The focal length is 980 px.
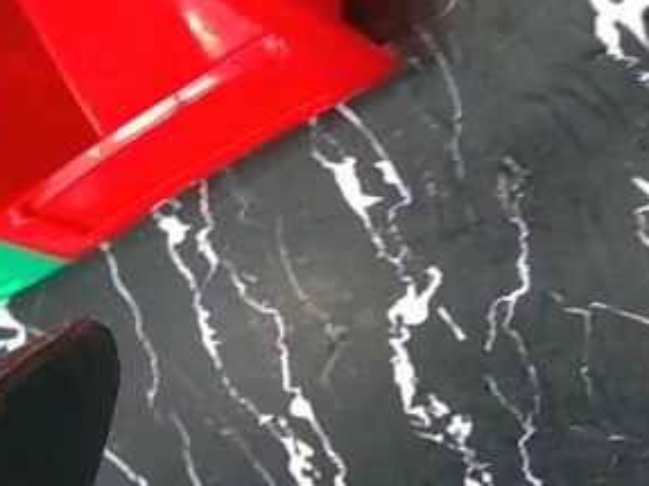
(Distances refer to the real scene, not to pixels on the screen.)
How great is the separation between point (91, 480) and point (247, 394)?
0.589 feet

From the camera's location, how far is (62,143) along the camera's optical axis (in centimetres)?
29.2

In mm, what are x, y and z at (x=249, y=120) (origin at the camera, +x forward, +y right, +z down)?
(240, -17, -30)

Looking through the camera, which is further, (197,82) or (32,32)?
(32,32)

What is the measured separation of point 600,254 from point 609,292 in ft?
0.04

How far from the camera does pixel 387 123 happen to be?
265 mm

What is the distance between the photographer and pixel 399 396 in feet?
0.97

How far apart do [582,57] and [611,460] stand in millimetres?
114

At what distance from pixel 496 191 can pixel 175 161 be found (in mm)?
84

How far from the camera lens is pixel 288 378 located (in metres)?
0.31

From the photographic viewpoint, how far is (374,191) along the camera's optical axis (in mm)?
275

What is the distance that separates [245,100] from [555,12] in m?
0.08

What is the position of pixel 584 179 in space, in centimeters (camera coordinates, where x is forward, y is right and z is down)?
(24.6, 6.7, -1.6)

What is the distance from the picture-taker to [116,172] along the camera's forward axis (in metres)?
0.26

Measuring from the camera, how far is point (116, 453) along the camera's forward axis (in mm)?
361

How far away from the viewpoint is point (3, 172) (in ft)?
0.90

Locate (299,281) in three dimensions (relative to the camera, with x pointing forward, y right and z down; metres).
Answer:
(0.298, -0.007, 0.011)

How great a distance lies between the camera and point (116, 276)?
13.00 inches

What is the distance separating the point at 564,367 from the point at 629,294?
3.0 centimetres
